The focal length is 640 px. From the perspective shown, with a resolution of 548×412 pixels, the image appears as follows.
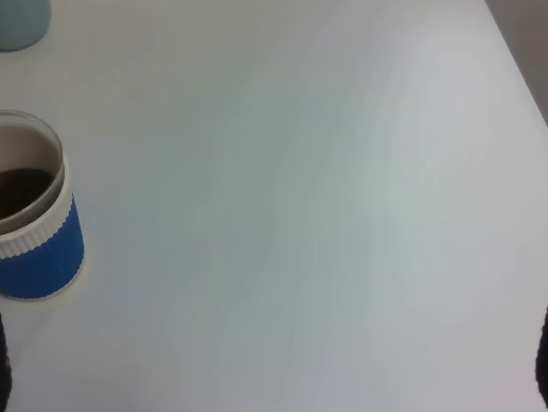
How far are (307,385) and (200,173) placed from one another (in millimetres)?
161

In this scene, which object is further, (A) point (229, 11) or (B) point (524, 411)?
(A) point (229, 11)

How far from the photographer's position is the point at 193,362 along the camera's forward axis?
1.173 ft

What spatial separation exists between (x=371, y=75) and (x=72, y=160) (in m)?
0.241

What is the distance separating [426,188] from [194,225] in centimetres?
16.3

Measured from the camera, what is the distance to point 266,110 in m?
0.482

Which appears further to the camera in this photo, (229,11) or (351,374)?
(229,11)

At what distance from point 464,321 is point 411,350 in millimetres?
40

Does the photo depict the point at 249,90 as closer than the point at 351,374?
No

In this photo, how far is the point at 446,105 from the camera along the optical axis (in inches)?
19.79

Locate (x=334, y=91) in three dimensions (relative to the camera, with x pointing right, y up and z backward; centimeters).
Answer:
(4.7, 8.9, -50.1)

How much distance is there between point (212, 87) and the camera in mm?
492

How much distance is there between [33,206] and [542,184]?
0.340m

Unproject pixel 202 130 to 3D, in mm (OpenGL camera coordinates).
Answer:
(-51, 55, -464)

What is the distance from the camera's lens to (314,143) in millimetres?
466

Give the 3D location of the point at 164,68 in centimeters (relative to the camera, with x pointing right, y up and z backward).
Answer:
(-8.5, 10.7, -50.0)

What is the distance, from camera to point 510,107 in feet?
1.663

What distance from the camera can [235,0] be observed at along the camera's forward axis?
1.840ft

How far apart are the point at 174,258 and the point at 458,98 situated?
0.858ft

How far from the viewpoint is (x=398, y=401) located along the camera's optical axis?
0.355 metres

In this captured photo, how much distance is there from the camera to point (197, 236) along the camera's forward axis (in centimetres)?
40.8
